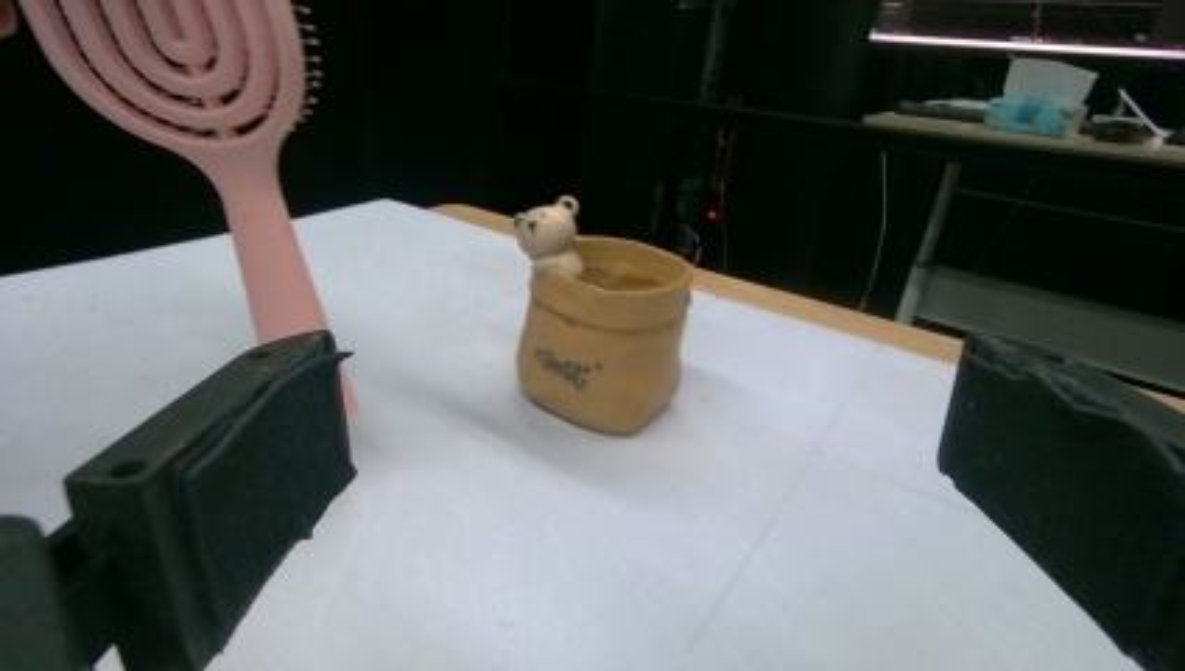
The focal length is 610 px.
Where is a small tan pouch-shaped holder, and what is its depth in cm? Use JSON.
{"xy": [607, 314], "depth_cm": 26.7}
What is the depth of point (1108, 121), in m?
1.088
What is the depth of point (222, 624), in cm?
6.3
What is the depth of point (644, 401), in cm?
29.2
